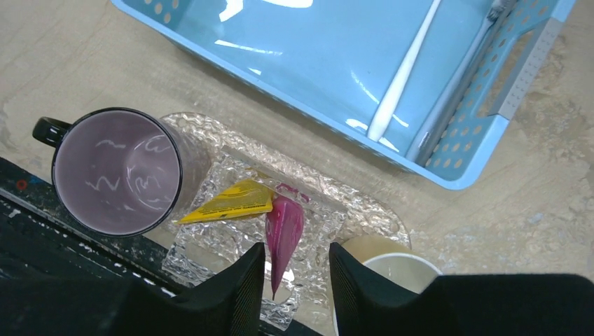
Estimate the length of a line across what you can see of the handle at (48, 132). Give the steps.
Physical span ~ 1.8 cm
Opposite edges: (44, 143), (55, 120)
Span in the image = sqrt((55 - 44)**2 + (143 - 120)**2) = 25 px
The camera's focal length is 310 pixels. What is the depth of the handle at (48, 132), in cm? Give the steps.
Distance from the camera = focal length * physical span / span in the image = 310 * 1.8 / 25 = 22.3 cm
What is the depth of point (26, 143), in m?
0.292
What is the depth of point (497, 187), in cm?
30.0
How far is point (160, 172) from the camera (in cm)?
28.4
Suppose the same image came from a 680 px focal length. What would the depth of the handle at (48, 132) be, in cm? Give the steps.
Distance from the camera = focal length * physical span / span in the image = 680 * 1.8 / 25 = 49.0 cm
